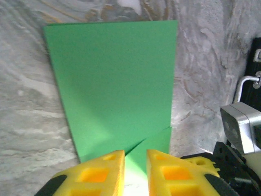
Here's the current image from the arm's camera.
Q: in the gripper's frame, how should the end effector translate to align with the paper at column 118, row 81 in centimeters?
Left by 1.2 centimeters, then up by 3.2 centimeters.

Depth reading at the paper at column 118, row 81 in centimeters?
About 11.7 centimeters.

